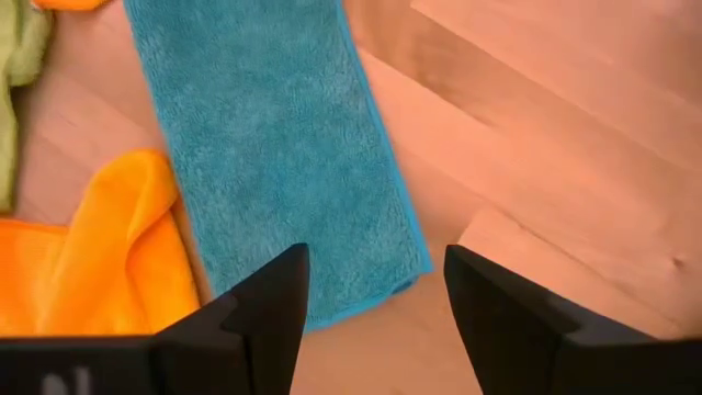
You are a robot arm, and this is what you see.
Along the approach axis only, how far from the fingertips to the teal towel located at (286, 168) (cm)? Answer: 15.3 cm
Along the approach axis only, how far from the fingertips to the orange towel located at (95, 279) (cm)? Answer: 11.6 cm
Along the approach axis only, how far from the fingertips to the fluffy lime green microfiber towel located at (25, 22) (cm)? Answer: 20.4 cm
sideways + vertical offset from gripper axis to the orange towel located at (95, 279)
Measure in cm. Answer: Left: 19.0 cm, down: 8.4 cm
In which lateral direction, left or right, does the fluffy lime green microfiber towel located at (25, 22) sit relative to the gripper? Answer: Left
